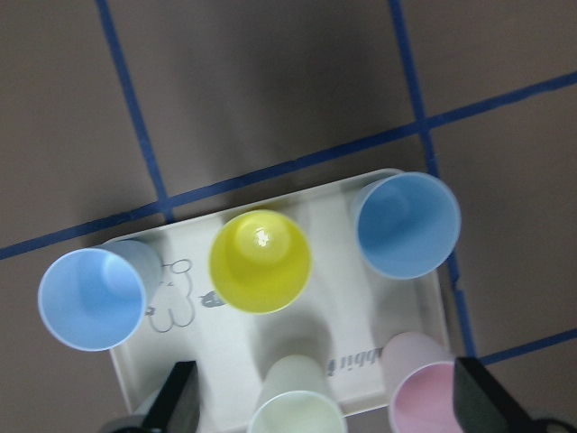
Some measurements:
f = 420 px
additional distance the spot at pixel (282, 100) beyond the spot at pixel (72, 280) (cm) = 5
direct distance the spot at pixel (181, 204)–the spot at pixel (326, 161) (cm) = 14
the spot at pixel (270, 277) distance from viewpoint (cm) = 34
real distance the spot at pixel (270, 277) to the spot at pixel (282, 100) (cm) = 16
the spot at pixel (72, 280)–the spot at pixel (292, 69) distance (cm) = 25
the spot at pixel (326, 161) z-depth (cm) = 38
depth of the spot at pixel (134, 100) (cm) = 37
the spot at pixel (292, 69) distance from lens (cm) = 37
